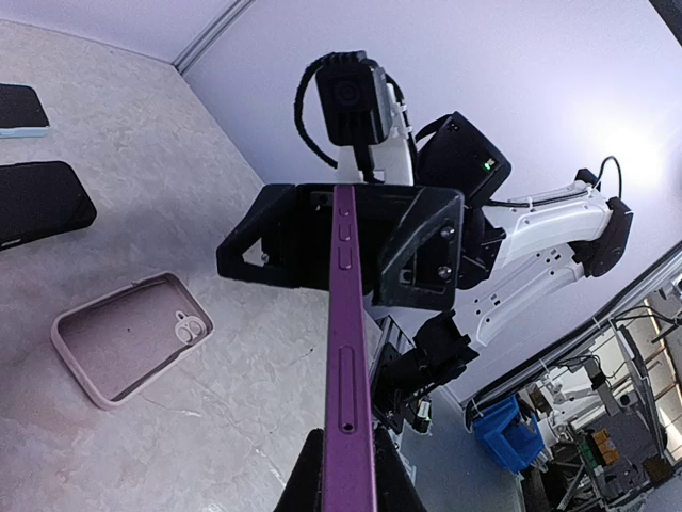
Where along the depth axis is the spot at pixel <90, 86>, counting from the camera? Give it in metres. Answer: About 0.396 m from the camera.
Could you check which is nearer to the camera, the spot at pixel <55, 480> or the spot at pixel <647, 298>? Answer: That's the spot at pixel <55, 480>.
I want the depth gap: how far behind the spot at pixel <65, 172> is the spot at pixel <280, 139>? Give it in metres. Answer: Depth difference is 0.472 m.
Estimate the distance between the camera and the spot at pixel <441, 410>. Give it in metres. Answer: The spot at pixel <441, 410> sits about 0.677 m away.
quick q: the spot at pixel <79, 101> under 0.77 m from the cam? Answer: Yes
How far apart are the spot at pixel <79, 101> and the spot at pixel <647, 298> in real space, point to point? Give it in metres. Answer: Estimated: 1.055 m.
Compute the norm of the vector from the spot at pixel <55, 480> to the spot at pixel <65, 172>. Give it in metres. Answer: Approximately 0.262 m.
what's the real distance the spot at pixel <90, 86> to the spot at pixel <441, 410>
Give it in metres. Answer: Best guess: 0.805 m.
